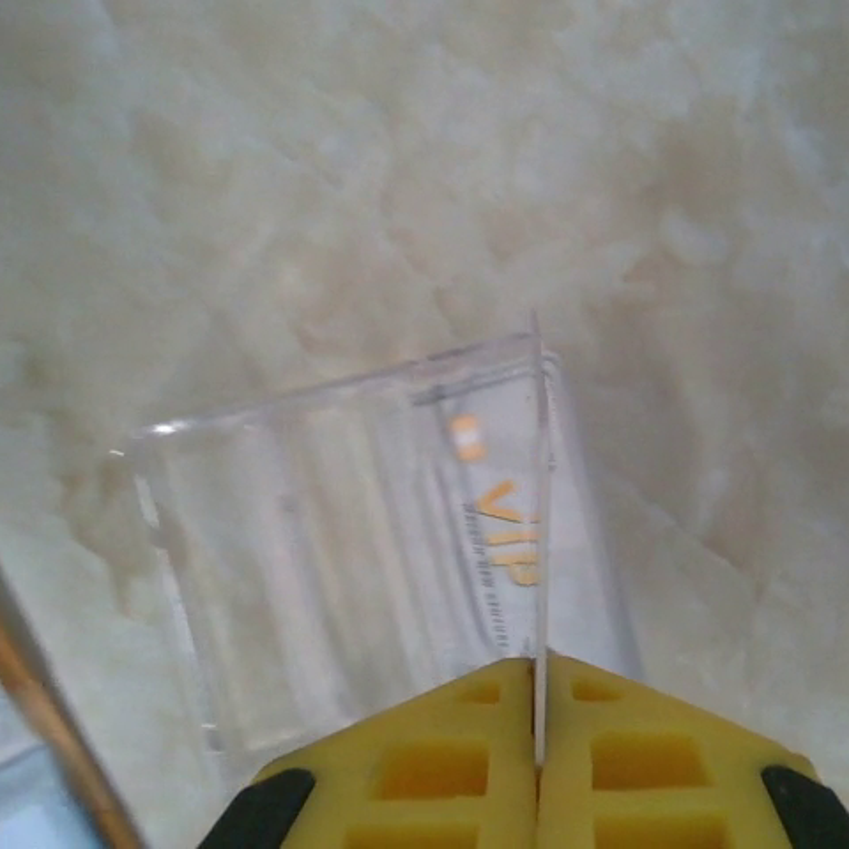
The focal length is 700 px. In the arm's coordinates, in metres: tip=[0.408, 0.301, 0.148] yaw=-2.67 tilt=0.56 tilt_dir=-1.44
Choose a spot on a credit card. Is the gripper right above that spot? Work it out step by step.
Credit card: at (536, 533)
Spot straight below the gripper: (456, 592)
Error right in the image ≈ 0.017 m
Error up in the image ≈ 0.016 m
Image right, in the arm's axes = (cos(yaw), sin(yaw)) = (cos(-2.67), sin(-2.67)) = (-0.891, -0.454)
Image up, in the arm's axes = (-sin(yaw), cos(yaw)) = (0.454, -0.891)
Move = error right * image right + error up * image up = 0.017 * (-0.891, -0.454) + 0.016 * (0.454, -0.891) = (-0.008, -0.022) m
Goal = tip + move = (0.408, 0.301) + (-0.008, -0.022) = (0.400, 0.279) m
Length of the move = sqrt((-0.008)^2 + (-0.022)^2) = 0.023 m
Lined up (within 0.02 m)? 0.023 >= 0.02, so no
